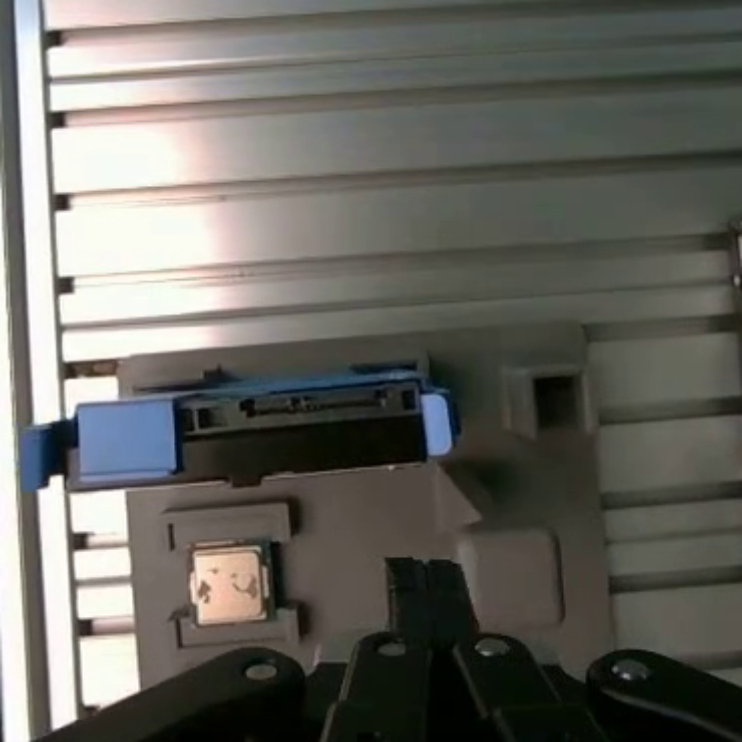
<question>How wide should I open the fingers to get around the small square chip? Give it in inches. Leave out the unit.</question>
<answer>1.4</answer>
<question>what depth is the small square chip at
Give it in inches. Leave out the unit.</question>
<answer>13.7</answer>
